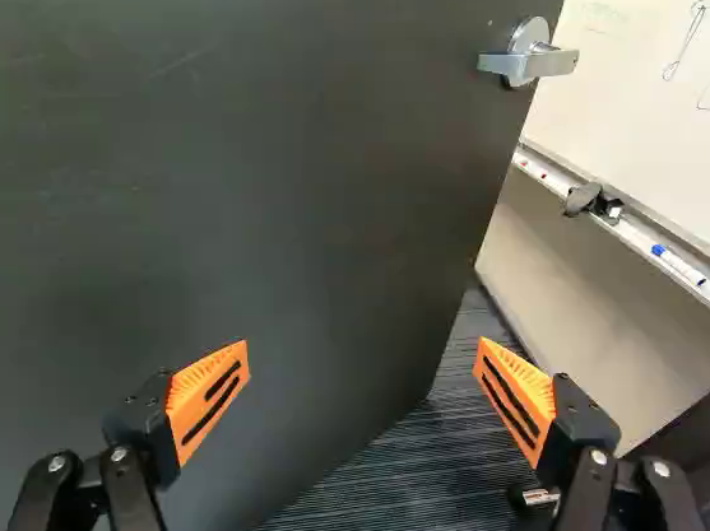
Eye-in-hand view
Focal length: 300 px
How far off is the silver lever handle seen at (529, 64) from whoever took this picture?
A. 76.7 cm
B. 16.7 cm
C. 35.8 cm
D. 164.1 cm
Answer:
C
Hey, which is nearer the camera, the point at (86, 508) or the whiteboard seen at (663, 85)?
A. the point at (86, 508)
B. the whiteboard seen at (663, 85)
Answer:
A
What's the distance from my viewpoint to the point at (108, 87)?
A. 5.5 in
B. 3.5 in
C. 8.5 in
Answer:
C
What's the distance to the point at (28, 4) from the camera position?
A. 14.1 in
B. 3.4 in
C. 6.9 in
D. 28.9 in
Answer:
C
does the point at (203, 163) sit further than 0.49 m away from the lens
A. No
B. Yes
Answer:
A
